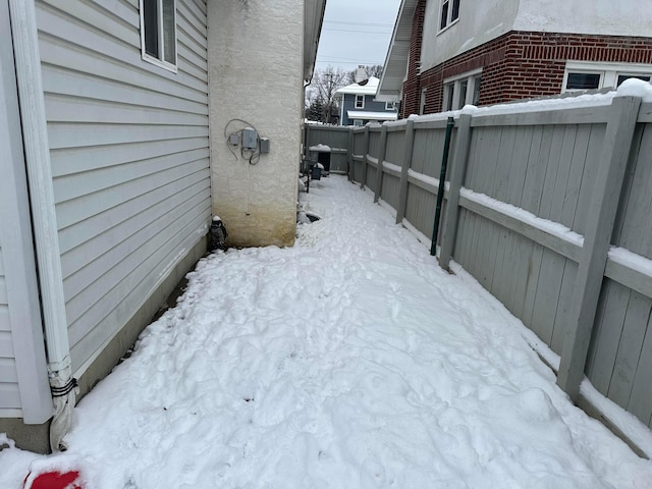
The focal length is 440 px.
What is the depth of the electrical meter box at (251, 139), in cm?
584.4
